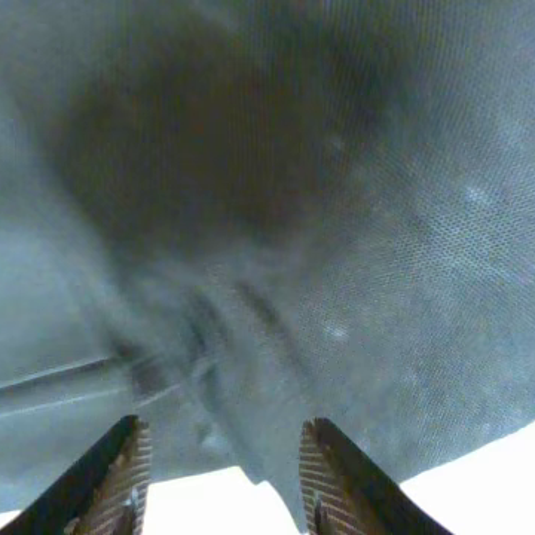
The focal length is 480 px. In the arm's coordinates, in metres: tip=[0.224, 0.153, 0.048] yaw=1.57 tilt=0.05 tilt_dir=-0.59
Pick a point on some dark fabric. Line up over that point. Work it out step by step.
Dark fabric: pixel (238, 217)
Spot straight below the gripper: (229, 287)
Offset right in the image ~ 0.002 m
Offset up in the image ~ 0.023 m
Image right, in the arm's axes = (cos(yaw), sin(yaw)) = (cos(1.57), sin(1.57)) = (0.001, 1.000)
Image up, in the arm's axes = (-sin(yaw), cos(yaw)) = (-1.000, 0.001)
Move = offset right * image right + offset up * image up = 0.002 * (0.001, 1.000) + 0.023 * (-1.000, 0.001) = (-0.023, 0.002) m
Target = tip + move = (0.224, 0.153) + (-0.023, 0.002) = (0.201, 0.155) m
Length of the move = sqrt((-0.023)**2 + 0.002**2) = 0.023 m
Already lined up (within 0.02 m)? 0.023 >= 0.02, so no
